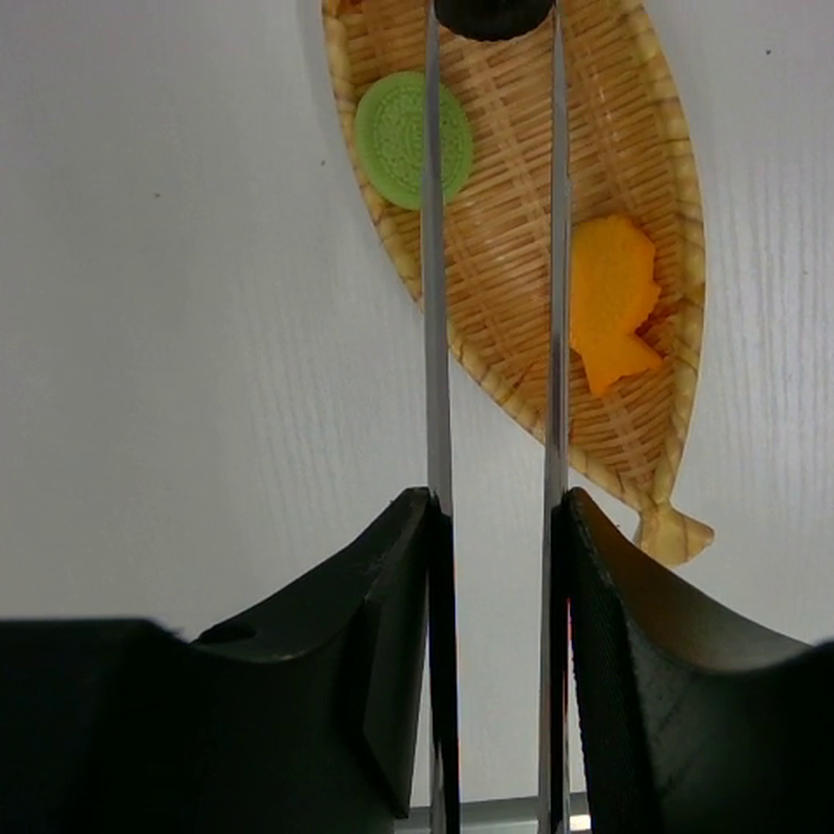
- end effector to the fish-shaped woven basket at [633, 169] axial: 13.4 cm
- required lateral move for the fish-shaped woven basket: Right
